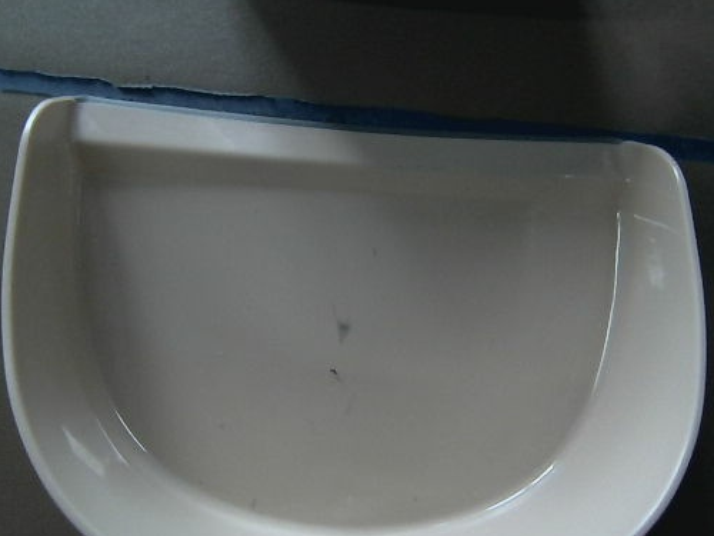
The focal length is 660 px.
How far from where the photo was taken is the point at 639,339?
255 millimetres

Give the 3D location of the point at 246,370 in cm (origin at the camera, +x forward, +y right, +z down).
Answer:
(24.2, -4.1, 3.8)

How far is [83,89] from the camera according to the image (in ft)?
0.861

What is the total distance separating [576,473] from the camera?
9.55 inches

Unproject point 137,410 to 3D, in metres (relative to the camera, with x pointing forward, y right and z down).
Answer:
(0.234, -0.079, 0.051)

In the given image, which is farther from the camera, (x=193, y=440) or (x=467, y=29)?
(x=467, y=29)

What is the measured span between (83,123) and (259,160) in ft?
0.224

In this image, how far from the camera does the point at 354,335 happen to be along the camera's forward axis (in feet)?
0.820

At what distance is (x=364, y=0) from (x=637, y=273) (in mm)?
159

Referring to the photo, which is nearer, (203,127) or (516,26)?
(203,127)

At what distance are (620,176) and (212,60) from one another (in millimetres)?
174

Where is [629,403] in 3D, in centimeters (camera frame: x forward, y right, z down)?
(24.6, 10.0, 5.0)

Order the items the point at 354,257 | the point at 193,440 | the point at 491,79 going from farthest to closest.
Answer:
the point at 491,79, the point at 354,257, the point at 193,440

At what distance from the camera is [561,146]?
11.11 inches

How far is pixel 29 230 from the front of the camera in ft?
0.781

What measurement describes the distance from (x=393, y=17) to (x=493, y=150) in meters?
0.072

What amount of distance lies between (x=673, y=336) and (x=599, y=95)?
0.109 metres

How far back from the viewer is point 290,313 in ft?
0.817

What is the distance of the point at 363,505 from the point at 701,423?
5.38 inches

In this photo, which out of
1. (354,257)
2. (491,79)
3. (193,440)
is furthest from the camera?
(491,79)

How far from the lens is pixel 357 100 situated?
27.7 cm

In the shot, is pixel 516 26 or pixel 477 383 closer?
pixel 477 383

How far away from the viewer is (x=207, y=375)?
0.240m
